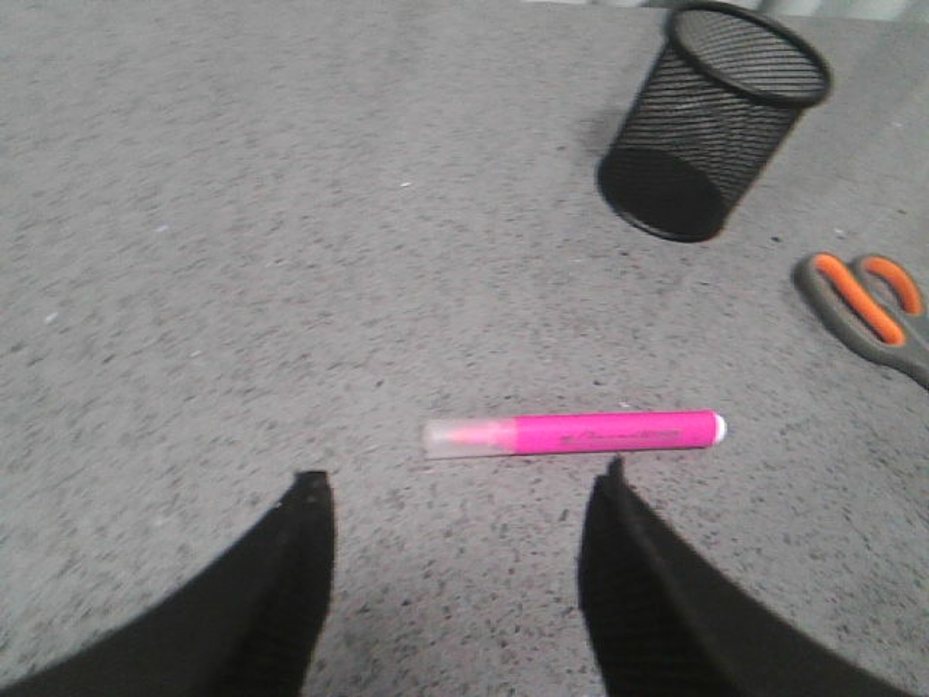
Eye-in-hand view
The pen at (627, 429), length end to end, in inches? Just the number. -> 5.1
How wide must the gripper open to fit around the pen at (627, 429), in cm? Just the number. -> 1.5
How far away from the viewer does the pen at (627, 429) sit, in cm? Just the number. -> 29.5
